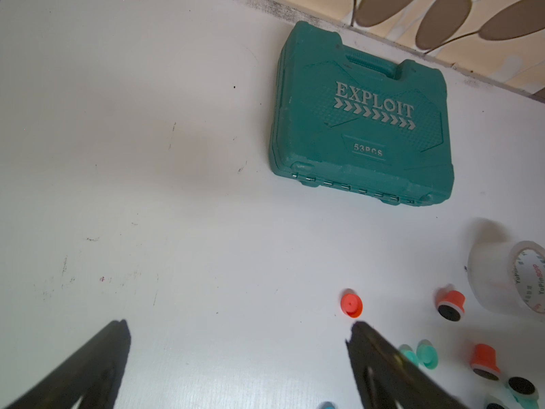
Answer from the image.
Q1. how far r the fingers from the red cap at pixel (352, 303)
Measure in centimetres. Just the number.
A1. 25.2

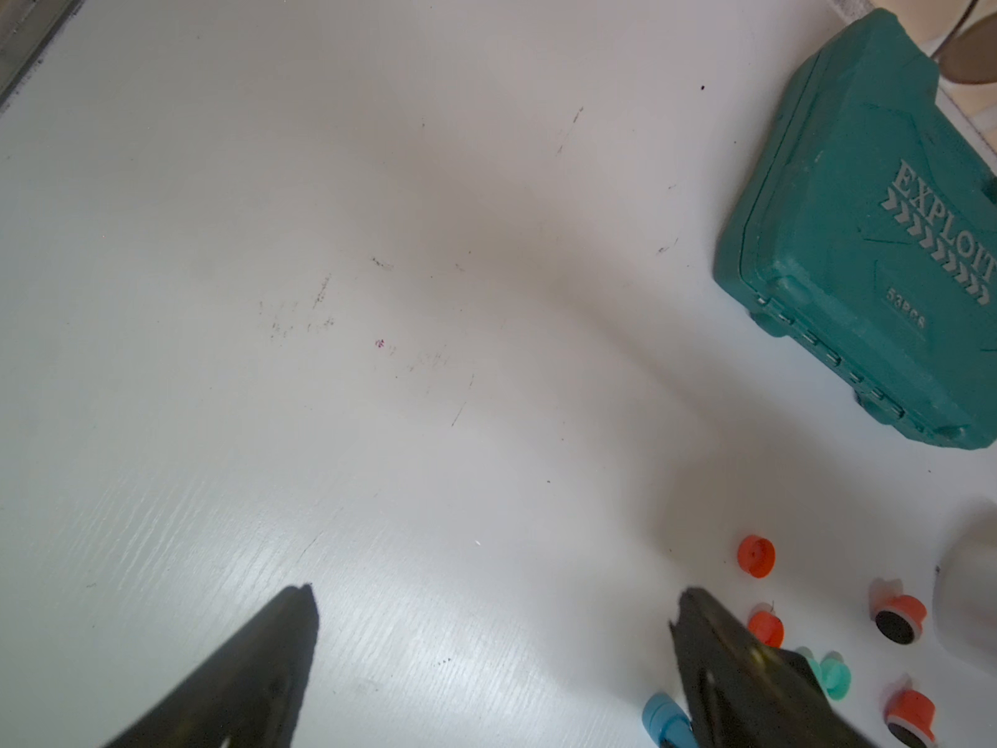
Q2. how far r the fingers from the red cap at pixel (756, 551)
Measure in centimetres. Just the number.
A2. 28.8

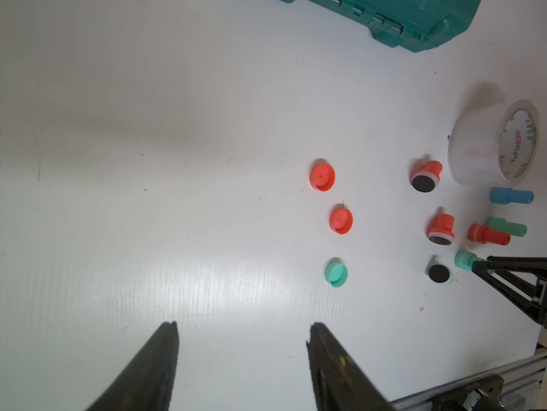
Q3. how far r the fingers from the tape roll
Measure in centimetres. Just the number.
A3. 35.7

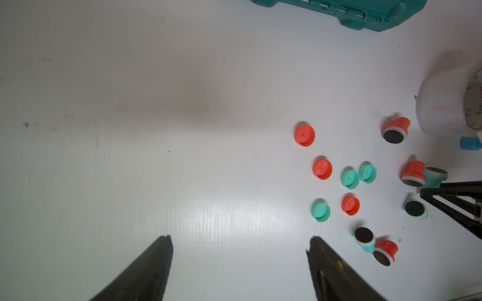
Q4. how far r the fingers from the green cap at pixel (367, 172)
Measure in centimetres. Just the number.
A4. 25.4

